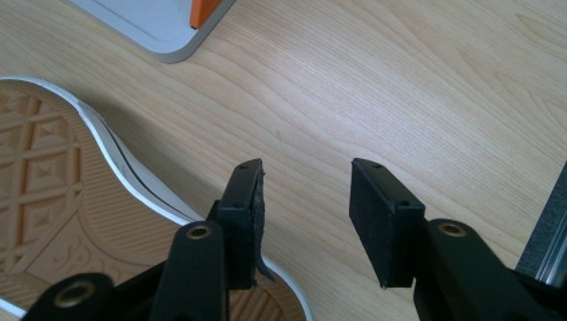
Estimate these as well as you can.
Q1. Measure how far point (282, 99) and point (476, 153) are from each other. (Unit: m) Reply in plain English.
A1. Roughly 0.145 metres.

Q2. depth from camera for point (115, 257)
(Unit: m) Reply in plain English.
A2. I'd estimate 0.125 metres.

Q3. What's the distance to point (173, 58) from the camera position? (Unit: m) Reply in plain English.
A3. That's 0.209 metres.

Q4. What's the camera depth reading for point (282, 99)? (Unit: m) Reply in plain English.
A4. Somewhere near 0.212 metres.

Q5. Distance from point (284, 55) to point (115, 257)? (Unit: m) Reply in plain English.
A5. Roughly 0.170 metres.

